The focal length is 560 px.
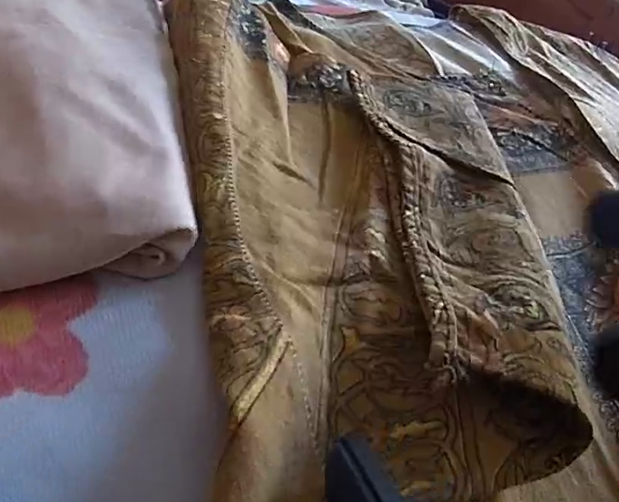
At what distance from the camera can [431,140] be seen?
0.770 ft

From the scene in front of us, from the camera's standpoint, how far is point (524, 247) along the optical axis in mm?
185

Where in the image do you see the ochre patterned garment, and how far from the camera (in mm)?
(466, 275), 172 mm

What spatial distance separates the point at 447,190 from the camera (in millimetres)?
212

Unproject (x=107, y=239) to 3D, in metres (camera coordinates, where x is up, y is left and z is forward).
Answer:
(0.004, 0.055, 0.148)

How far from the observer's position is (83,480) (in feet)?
0.363

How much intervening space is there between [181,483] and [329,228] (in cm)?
9.6

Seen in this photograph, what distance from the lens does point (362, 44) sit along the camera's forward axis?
31.9 cm

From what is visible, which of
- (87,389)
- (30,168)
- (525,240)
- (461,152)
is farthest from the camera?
(461,152)

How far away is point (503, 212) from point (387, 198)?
0.045 metres

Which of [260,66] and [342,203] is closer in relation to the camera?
[342,203]

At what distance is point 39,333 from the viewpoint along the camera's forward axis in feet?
0.445

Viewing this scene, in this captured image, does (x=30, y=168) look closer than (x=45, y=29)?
Yes

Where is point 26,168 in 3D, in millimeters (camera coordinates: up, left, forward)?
(26, 82, 150)

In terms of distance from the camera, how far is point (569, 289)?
0.660ft

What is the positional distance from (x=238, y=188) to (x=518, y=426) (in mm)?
109

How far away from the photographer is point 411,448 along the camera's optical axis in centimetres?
12.5

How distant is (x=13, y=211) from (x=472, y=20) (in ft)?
1.287
